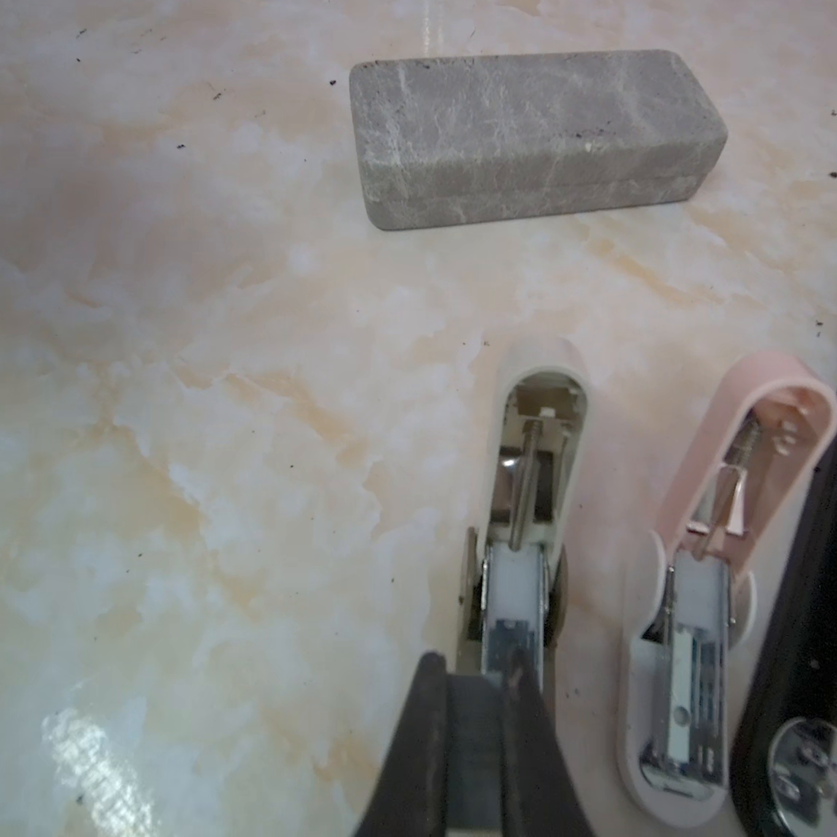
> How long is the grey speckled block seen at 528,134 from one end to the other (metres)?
0.157 m
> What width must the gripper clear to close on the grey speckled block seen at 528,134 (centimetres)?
6.9 cm
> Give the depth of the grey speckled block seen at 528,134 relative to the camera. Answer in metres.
0.200 m
